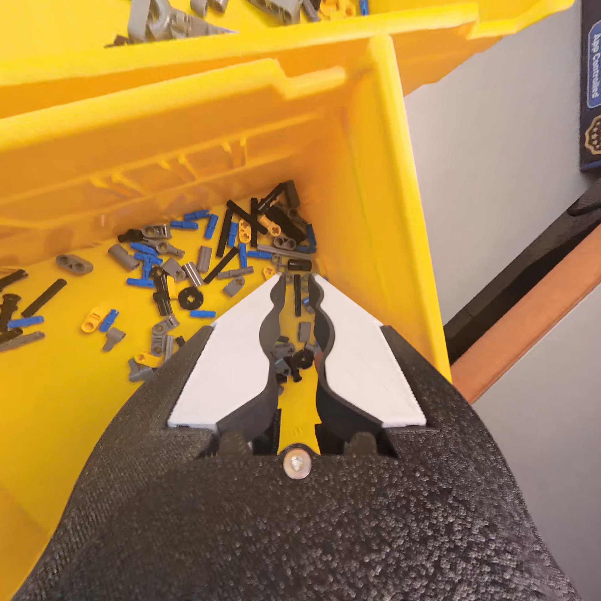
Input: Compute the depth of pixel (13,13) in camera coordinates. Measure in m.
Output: 0.124 metres
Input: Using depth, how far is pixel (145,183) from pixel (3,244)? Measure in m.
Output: 0.074 metres
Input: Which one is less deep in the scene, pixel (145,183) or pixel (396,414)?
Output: pixel (396,414)
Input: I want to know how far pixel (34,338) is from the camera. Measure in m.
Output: 0.153 metres
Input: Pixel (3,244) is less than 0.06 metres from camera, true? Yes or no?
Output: no
